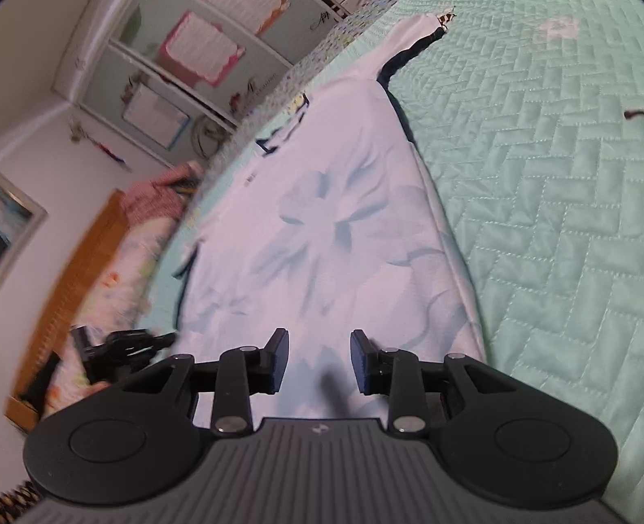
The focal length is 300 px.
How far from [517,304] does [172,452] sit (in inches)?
6.18

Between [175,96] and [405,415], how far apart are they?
2902 millimetres

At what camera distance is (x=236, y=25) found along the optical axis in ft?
5.787

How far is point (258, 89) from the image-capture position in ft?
7.183

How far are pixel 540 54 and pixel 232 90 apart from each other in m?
2.545

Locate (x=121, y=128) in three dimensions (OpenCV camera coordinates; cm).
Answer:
(-198.1, -133.2, 229.7)

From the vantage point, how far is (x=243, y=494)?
0.129ft

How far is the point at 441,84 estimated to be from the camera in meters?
0.288

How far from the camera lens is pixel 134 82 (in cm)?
199.9

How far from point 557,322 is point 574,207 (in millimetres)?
70

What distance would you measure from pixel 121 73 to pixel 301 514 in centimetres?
314.5

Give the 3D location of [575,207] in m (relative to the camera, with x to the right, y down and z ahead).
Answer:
(0.144, -0.032, 0.126)

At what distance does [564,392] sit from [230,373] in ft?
0.442

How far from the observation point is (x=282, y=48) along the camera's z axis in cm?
195.0

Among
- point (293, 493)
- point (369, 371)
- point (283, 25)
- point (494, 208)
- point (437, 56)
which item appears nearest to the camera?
point (293, 493)

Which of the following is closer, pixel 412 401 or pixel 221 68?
pixel 412 401

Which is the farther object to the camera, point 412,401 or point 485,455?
point 412,401

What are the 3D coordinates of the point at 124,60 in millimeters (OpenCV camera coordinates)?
(-1761, -1806, 1825)

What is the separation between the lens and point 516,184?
0.165 m

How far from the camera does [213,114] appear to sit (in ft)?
7.678

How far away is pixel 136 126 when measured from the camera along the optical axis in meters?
2.318

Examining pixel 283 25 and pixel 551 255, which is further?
pixel 283 25

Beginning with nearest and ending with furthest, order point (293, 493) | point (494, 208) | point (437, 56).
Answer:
point (293, 493), point (494, 208), point (437, 56)
